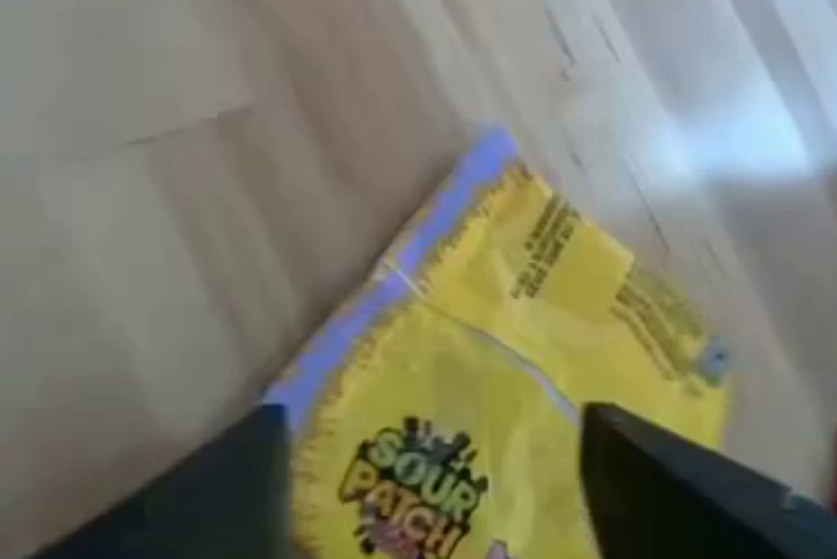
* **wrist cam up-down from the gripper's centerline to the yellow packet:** 0.8 cm down
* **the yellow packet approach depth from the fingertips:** 1.2 cm
